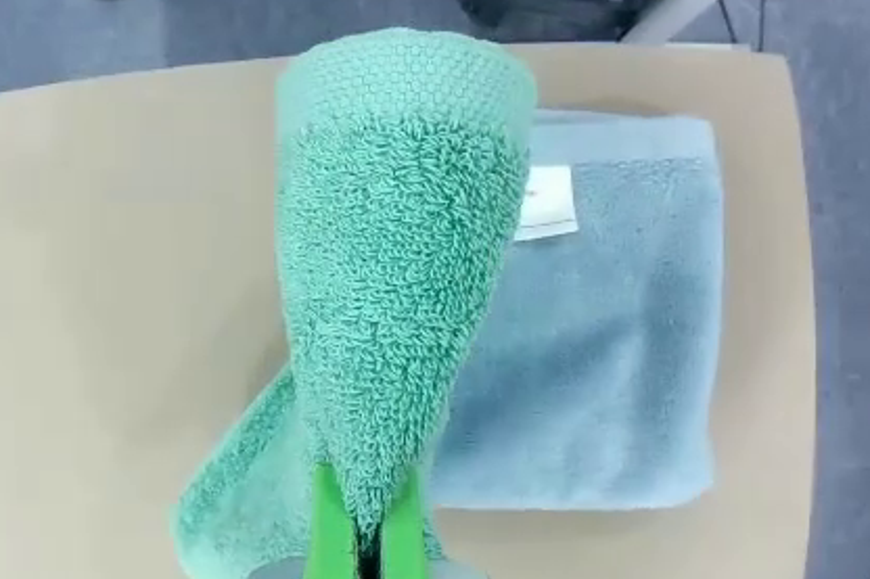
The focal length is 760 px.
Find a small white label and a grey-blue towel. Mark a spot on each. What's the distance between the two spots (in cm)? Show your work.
Small white label: pixel (546, 203), depth ≈ 32.5 cm
Grey-blue towel: pixel (584, 385), depth ≈ 32.1 cm
Offset in the image plane ≈ 8.2 cm
Depth offset = 32.5 − 32.1 = 0.4 cm
Total distance = √(offset in the image plane² + depth offset²) = √(8.2² + 0.4²) = 8.2 cm
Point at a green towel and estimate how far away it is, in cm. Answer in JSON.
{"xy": [404, 124], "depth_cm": 14.8}
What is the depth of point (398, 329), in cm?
13.4
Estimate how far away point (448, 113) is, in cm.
14.9
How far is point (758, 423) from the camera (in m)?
0.344
